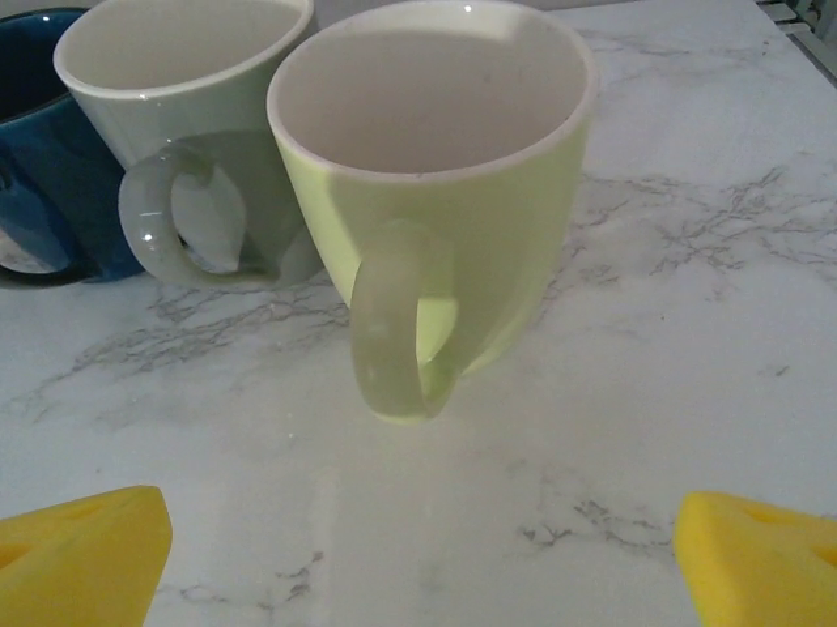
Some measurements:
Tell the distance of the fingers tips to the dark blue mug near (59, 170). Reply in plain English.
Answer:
roughly 18.2cm
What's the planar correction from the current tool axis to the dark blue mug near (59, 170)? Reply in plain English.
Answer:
It's 13.2cm to the left and 4.3cm up in the gripper's frame.
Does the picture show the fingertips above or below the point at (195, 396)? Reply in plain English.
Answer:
In the picture, the fingertips are below the point at (195, 396).
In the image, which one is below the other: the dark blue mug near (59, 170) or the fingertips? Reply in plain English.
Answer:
In the image, the fingertips are below the dark blue mug near (59, 170).
